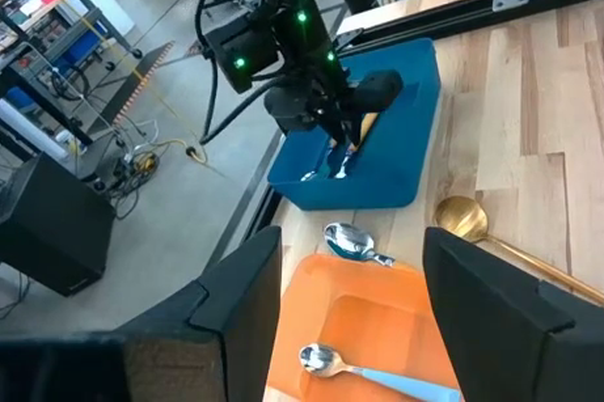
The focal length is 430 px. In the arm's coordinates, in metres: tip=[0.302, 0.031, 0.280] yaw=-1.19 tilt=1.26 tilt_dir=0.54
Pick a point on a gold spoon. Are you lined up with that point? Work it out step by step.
Gold spoon: at (459, 212)
Spot straight below the gripper: below the picture
Gap right in the picture ≈ 0.021 m
Gap up in the picture ≈ 0.230 m
Picture right, in the arm's axes = (cos(yaw), sin(yaw)) = (cos(-1.19), sin(-1.19)) = (0.372, -0.928)
Picture up, in the arm's axes = (-sin(yaw), cos(yaw)) = (0.928, 0.372)
Move = gap right × picture right + gap up × picture up = 0.021 × (0.372, -0.928) + 0.230 × (0.928, 0.372) = (0.221, 0.066) m
Target = tip + move = (0.302, 0.031) + (0.221, 0.066) = (0.523, 0.097) m
Distance to move = √(0.221² + 0.066²) = 0.231 m
Lined up (within 0.02 m)? 0.231 ≥ 0.02, so no
